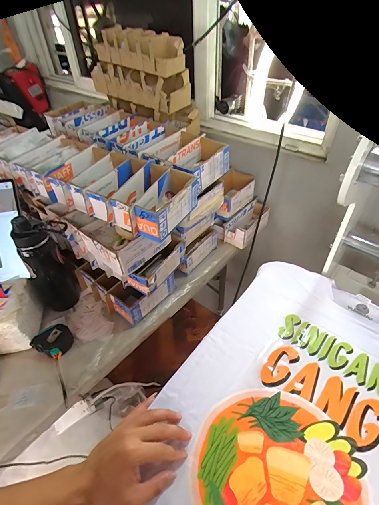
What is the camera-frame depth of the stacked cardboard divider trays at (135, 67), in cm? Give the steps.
Opposite edges: (90, 73), (189, 73)
Physical span across the line of sight ~ 29.6 cm
Span in the image = 189 - 90 = 99 px
Focal length ~ 290 px
Depth = focal length * physical span / span in the image = 290 * 29.6 / 99 = 86.7 cm
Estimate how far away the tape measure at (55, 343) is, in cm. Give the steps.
Opposite edges: (37, 351), (69, 328)
Physical span across the line of sight ~ 9.1 cm
Span in the image = sqrt((69 - 37)**2 + (351 - 328)**2) = 39 px
Depth = focal length * physical span / span in the image = 290 * 9.1 / 39 = 67.7 cm
